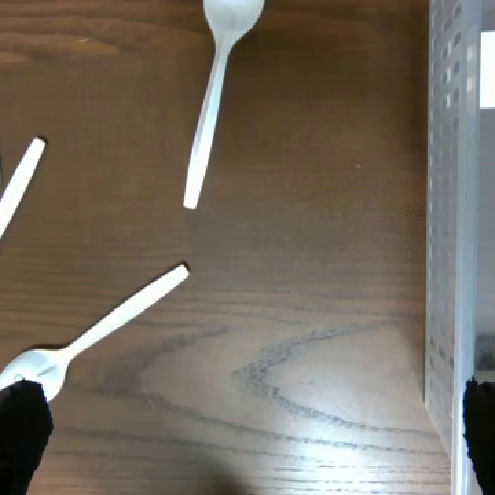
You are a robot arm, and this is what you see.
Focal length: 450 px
- If the wrist turned the camera toward the white handle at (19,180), would it be turning right or left?
- Left.
- If the camera had to face the white handle squarely, which way would it rotate, right or left?
- Left.
